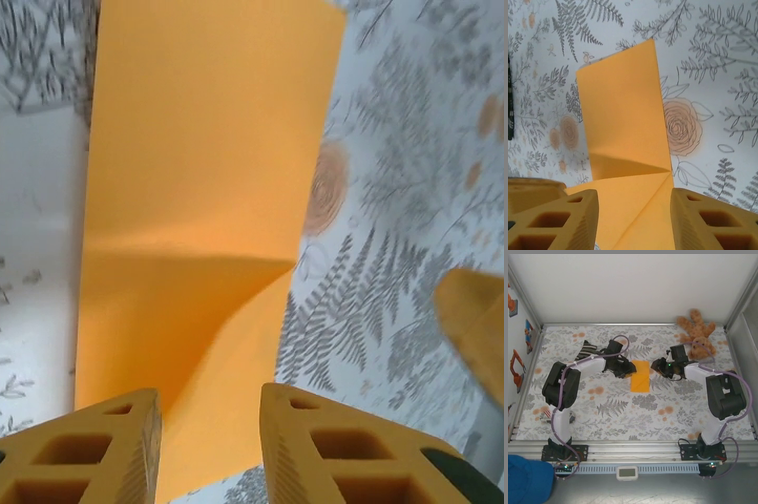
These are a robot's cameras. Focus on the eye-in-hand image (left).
**Question:** With a tolerance of 2 centimetres, is the gripper pointed at the paper seen at (207, 179)?
**Answer:** no

**Question:** Give me the depth of the paper seen at (207, 179).
**Answer:** 13.1 centimetres

